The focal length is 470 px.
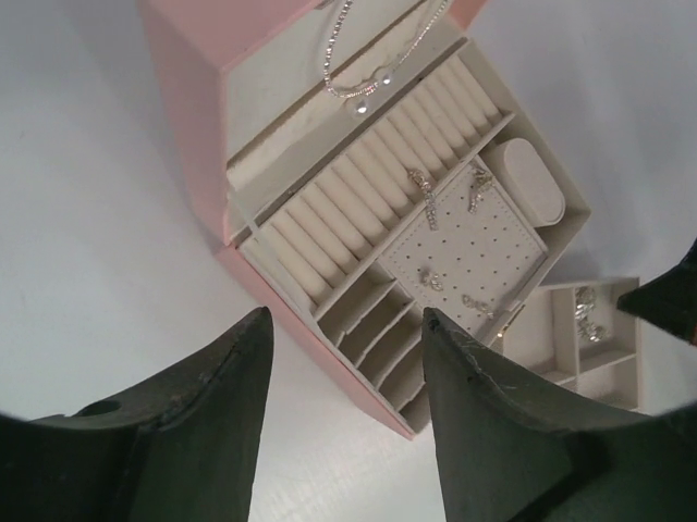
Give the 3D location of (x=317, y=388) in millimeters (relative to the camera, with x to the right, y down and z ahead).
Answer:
(-24, 99, 361)

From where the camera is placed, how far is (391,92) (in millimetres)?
307

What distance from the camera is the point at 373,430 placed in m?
0.375

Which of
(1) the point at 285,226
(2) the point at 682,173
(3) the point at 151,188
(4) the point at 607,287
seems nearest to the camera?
(1) the point at 285,226

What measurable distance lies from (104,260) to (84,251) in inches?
0.51

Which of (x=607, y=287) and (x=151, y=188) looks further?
(x=607, y=287)

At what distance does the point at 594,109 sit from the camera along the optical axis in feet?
1.602

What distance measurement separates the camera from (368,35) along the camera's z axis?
224 mm

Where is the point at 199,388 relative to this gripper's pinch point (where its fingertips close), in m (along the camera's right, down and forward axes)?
(-0.026, 0.005, -0.066)

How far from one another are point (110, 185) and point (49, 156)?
0.039 meters

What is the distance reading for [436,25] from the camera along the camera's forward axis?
31.6 cm

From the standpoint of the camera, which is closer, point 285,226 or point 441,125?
point 285,226

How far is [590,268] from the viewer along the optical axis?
477 mm

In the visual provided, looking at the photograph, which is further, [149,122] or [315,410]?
[315,410]

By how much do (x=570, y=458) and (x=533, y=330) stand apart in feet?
1.393

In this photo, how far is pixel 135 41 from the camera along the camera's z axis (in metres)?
0.322

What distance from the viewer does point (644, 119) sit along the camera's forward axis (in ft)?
1.700

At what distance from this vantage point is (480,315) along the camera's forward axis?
33.0 cm

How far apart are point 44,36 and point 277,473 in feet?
1.111

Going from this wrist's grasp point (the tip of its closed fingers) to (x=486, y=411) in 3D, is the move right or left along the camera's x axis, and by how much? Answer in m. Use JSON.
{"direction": "right", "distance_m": 0.023}

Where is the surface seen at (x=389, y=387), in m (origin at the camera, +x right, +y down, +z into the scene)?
(0.027, 0.084, 0.308)

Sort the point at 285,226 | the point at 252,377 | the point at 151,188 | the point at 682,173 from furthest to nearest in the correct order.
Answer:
1. the point at 682,173
2. the point at 151,188
3. the point at 285,226
4. the point at 252,377

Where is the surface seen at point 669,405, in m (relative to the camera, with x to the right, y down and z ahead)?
(0.357, 0.161, 0.514)

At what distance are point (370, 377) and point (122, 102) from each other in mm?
249

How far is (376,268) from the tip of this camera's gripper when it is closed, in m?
0.156

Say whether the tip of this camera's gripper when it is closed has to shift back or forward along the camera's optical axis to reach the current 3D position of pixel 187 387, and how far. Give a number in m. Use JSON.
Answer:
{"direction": "back", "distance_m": 0.066}

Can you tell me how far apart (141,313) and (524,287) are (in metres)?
0.272
